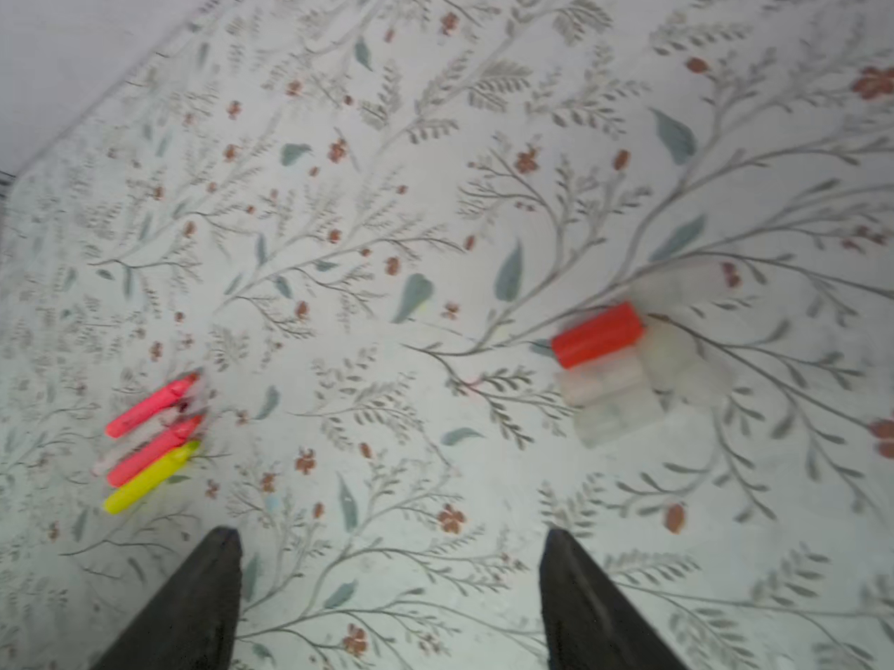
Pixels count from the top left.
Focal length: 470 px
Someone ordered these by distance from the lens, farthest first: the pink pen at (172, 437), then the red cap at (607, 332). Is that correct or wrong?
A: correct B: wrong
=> A
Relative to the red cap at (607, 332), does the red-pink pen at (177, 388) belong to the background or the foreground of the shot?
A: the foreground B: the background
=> B
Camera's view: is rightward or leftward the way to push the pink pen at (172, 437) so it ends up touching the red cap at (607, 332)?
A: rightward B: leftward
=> A
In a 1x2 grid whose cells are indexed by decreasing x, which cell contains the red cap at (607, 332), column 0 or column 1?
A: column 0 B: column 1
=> A
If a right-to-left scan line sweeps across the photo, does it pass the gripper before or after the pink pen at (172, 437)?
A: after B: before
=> B
